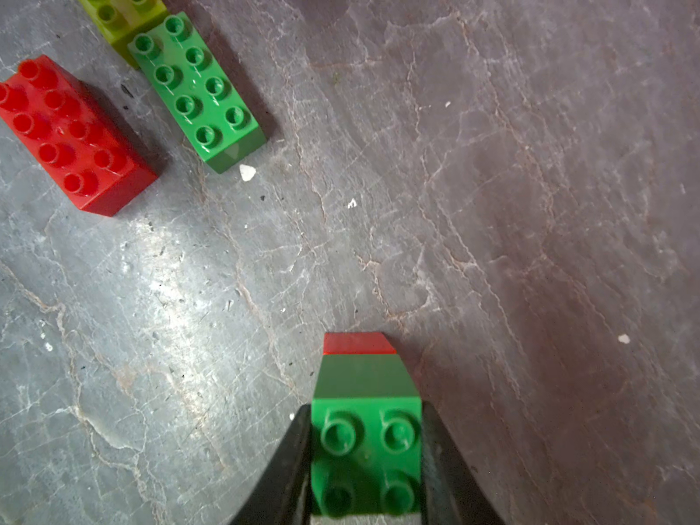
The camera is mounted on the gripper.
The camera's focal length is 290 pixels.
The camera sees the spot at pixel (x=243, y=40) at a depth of 0.164 m.
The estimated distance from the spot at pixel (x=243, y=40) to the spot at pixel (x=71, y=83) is 0.084 m.
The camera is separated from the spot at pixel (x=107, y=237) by 0.158 m.
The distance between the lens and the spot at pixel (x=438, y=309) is 0.168 m.
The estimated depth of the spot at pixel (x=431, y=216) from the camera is 0.169 m.
